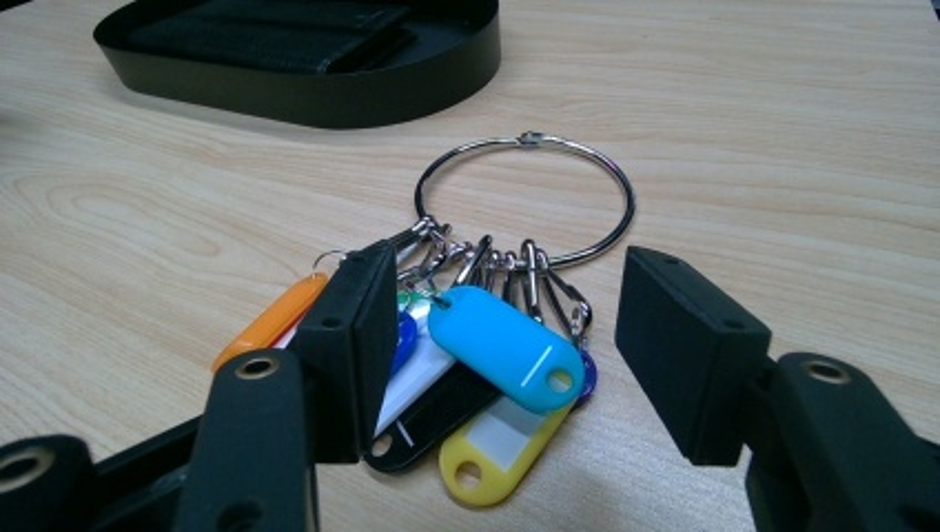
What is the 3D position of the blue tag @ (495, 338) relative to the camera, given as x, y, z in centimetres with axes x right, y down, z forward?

(0.7, 2.0, 13.1)

